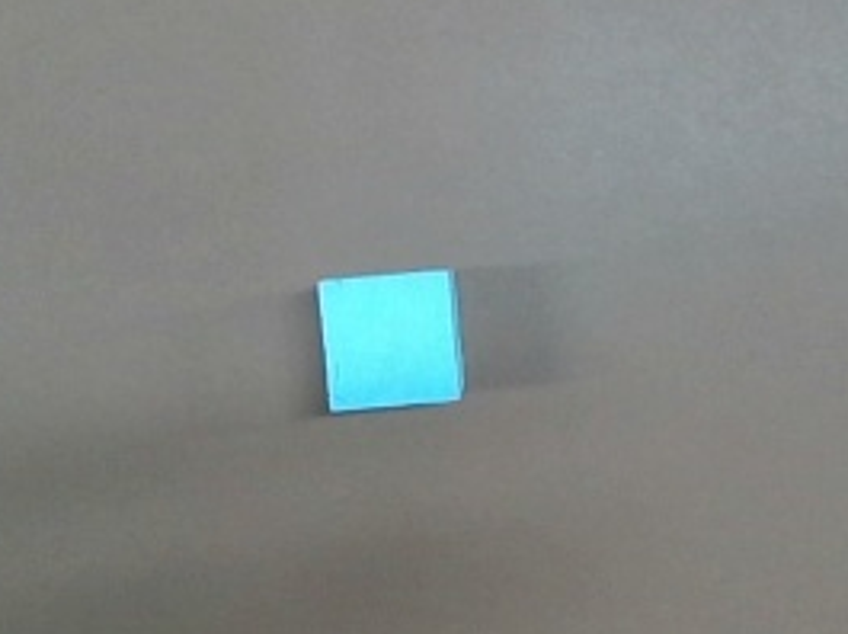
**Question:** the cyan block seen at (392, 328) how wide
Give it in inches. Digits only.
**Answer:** 2.3

